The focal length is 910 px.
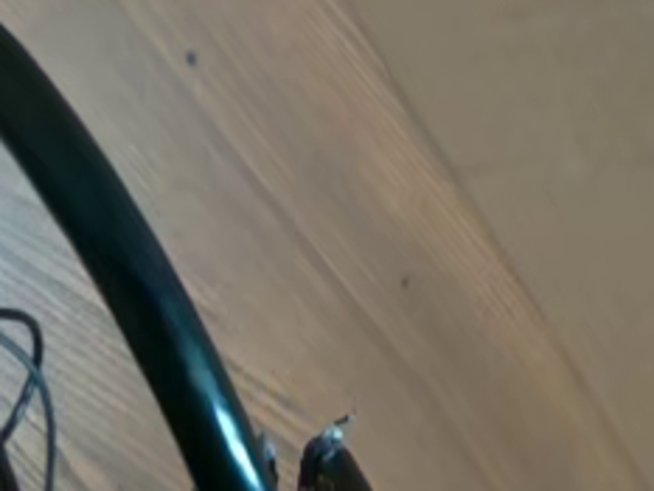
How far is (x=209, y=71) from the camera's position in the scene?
0.59 metres

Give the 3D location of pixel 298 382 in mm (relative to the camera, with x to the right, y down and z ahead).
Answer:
(-21, 96, 655)

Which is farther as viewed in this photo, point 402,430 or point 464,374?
point 464,374

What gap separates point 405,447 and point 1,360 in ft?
1.20

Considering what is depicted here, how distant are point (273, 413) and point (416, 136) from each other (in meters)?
0.26

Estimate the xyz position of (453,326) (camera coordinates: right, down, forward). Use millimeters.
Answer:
(107, 68, 794)

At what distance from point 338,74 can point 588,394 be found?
48.4 cm

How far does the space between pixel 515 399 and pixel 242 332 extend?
1.152 ft

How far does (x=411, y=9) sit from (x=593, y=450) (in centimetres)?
54.6

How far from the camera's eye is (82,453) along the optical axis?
0.53 metres

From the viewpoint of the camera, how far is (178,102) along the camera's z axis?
0.57 m

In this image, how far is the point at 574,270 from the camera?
829 mm

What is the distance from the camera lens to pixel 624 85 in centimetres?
63.7

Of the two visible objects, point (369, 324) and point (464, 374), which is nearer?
point (369, 324)

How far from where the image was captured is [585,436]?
97.0 centimetres

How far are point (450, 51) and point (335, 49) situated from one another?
87 mm

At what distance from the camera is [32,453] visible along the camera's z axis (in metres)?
0.50

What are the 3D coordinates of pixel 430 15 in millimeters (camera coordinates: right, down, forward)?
(76, -170, 664)

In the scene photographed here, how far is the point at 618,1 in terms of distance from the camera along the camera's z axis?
0.58 m

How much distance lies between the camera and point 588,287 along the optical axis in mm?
837
